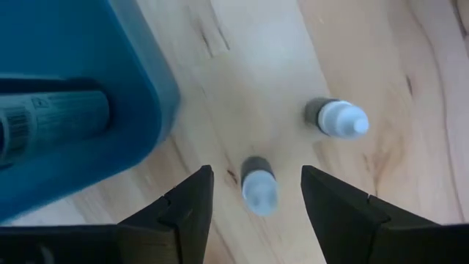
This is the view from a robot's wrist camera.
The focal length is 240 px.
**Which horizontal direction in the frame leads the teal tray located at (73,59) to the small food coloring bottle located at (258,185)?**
right

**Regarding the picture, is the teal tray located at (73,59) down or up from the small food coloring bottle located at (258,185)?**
up

